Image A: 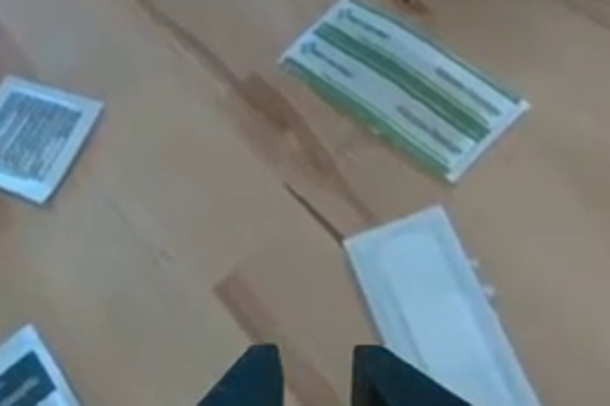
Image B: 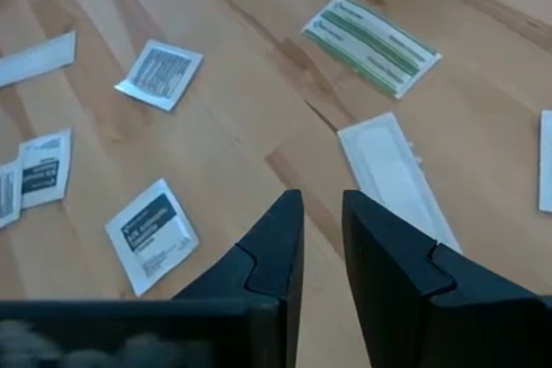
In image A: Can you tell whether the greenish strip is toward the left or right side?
right
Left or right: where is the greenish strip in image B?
right
